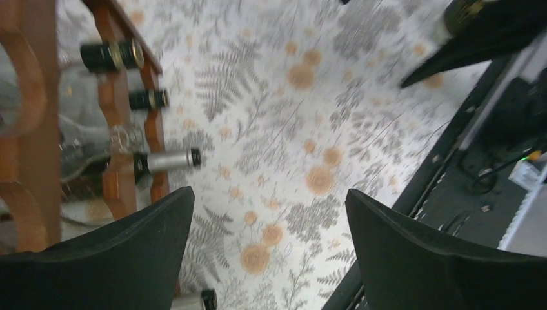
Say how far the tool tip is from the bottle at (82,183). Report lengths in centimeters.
Looks like 29.6 cm.
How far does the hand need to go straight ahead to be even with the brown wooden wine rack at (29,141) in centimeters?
Looks like 3.1 cm.
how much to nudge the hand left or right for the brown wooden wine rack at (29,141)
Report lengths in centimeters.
That's 14.5 cm left.
